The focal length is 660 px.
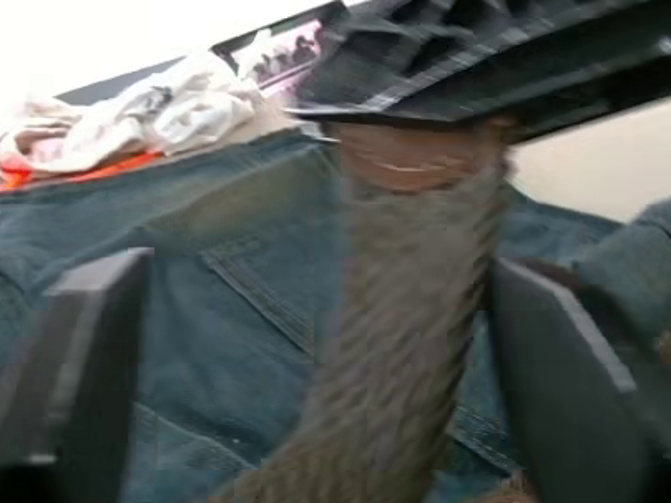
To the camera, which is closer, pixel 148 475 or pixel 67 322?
pixel 67 322

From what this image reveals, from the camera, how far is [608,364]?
0.07 metres

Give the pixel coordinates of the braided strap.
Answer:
(394, 380)

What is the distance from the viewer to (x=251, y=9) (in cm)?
102.4

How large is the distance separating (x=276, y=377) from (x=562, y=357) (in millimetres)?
168

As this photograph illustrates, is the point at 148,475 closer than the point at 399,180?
No

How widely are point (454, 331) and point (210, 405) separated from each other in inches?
5.53

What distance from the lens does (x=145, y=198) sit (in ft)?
1.42

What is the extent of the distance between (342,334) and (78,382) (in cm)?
5.2

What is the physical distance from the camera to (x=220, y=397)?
22.4 centimetres

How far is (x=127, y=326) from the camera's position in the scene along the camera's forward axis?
8.0 centimetres

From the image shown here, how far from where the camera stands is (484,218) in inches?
4.03

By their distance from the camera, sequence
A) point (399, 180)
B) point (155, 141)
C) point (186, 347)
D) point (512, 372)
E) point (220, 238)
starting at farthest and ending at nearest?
point (155, 141), point (220, 238), point (186, 347), point (399, 180), point (512, 372)

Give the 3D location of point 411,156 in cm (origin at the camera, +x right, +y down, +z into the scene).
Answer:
(1.2, -1.5, 10.8)

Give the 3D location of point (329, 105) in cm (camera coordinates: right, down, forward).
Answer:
(-0.1, -2.5, 11.4)

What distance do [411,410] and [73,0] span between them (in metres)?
0.85

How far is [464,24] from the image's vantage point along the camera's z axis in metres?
0.11

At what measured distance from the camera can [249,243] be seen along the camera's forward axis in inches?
13.08
